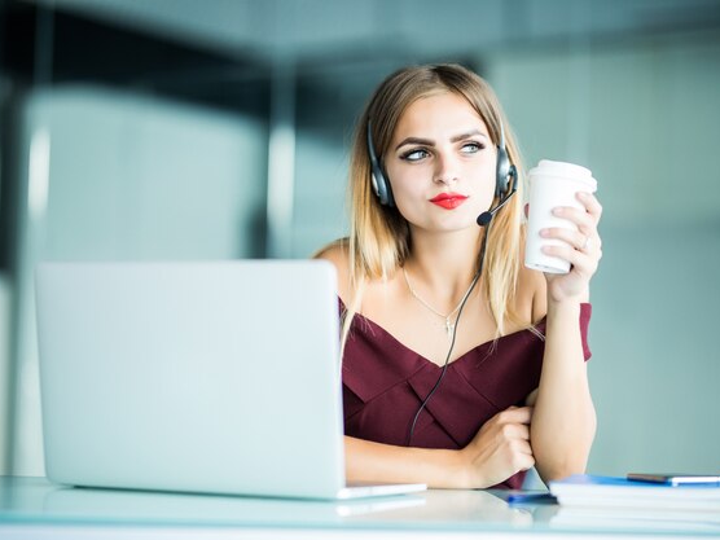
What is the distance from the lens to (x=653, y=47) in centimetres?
363

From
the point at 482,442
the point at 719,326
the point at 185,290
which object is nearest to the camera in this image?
the point at 185,290

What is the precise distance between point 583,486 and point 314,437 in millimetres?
304

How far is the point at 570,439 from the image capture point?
1.71m

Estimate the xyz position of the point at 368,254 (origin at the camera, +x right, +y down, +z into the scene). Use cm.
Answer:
(2, -3, 205)

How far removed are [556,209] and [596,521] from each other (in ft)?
1.57

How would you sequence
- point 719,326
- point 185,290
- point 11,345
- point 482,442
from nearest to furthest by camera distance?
point 185,290 < point 482,442 < point 719,326 < point 11,345

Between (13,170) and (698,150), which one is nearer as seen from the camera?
(698,150)

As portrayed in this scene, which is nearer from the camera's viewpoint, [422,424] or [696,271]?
[422,424]

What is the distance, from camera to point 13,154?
4.22 meters

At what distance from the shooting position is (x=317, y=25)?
4.02 metres

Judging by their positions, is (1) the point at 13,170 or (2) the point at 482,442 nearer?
(2) the point at 482,442

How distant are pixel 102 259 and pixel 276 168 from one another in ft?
2.52

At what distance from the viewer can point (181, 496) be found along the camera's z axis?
1.25 metres

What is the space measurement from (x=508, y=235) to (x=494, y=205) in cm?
6

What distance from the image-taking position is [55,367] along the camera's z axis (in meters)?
1.31

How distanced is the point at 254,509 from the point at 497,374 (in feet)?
2.79

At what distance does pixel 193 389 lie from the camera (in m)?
1.21

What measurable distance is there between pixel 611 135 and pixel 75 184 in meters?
2.08

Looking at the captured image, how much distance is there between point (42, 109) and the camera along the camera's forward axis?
166 inches

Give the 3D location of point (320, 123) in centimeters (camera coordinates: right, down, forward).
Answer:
(-15, -56, 399)

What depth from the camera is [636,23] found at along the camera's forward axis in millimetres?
3664

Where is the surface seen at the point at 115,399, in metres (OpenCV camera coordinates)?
(-0.29, 0.16, 1.27)
